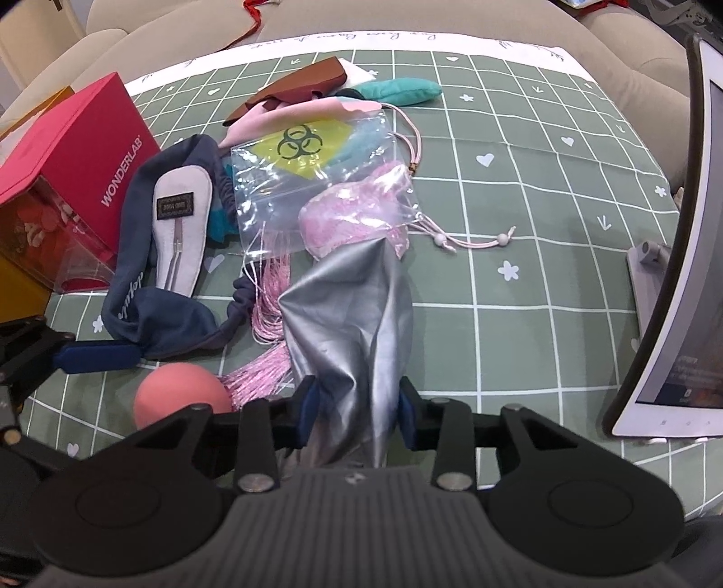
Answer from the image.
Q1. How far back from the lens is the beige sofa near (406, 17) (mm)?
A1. 387

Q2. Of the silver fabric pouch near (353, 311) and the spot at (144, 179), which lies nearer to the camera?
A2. silver fabric pouch near (353, 311)

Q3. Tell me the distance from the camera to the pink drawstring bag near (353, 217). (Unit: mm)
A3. 177

